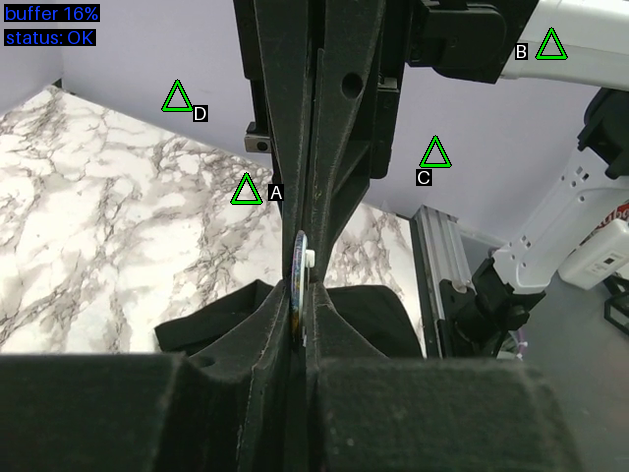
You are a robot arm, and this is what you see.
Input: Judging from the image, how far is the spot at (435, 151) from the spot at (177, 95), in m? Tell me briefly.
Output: approx 0.501m
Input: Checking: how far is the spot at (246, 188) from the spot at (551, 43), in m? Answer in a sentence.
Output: My estimate is 0.502m.
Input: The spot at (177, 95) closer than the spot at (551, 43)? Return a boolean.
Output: false
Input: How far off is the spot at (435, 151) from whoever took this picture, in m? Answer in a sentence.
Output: I'd estimate 0.746m.
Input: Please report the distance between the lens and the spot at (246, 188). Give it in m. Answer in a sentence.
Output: The depth is 0.670m.
